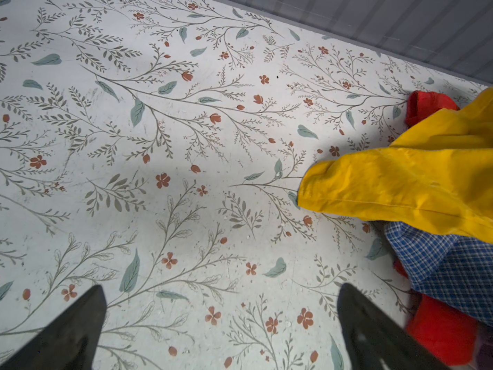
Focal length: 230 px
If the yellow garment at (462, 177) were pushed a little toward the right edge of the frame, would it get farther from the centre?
yes
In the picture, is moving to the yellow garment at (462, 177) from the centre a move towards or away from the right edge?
towards
